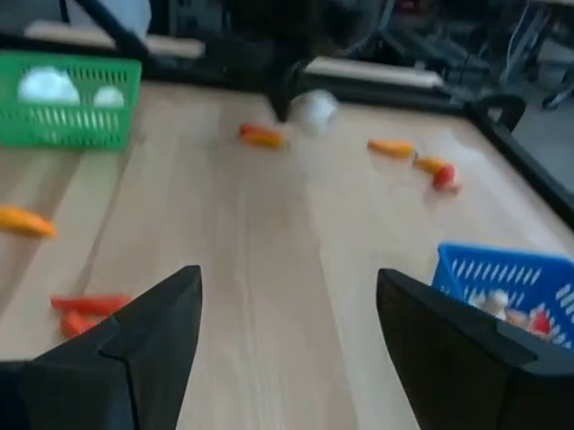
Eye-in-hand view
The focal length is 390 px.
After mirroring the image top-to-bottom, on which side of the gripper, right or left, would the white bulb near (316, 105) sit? Right
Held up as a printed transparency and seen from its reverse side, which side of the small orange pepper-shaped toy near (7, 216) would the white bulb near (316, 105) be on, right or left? Left
